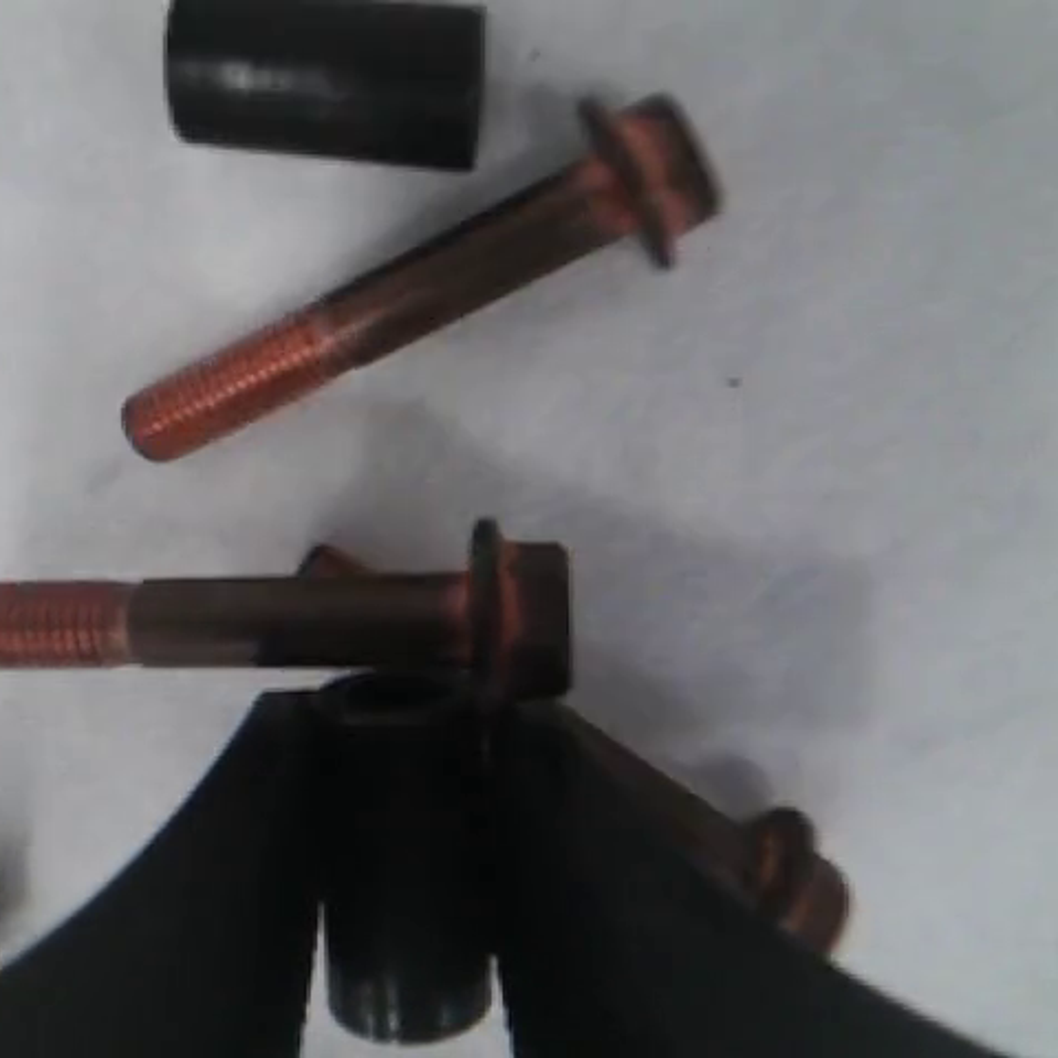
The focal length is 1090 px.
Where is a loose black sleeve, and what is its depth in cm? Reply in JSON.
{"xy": [327, 82], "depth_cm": 10.5}
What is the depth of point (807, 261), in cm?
12.5
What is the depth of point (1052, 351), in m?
0.125
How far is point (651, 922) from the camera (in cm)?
7.3
